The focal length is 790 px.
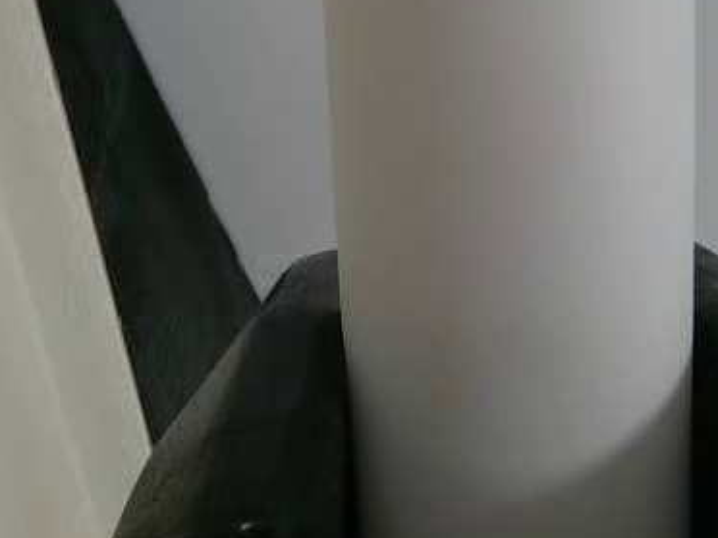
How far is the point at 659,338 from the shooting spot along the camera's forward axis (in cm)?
6.4

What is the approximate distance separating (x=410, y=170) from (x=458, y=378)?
17mm

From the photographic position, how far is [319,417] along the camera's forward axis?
2.56 inches

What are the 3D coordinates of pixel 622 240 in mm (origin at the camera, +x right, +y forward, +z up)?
(21, 62, 2)

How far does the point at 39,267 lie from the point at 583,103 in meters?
0.280

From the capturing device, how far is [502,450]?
0.212 ft

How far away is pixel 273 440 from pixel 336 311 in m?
0.017

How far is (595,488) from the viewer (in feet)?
0.213

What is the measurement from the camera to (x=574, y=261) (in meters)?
0.062

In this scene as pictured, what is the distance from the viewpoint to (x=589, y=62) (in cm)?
6.0

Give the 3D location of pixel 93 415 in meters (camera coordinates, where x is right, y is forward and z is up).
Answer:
(-0.100, 0.316, -0.055)

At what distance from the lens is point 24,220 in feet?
0.995

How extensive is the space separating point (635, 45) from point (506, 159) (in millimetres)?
14

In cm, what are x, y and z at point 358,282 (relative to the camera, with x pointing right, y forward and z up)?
(0.0, 6.9, -0.1)

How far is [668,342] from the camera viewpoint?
6.5cm

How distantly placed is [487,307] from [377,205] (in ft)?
0.042

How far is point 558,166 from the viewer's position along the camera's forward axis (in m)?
0.061

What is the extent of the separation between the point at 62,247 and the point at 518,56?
28.5 centimetres
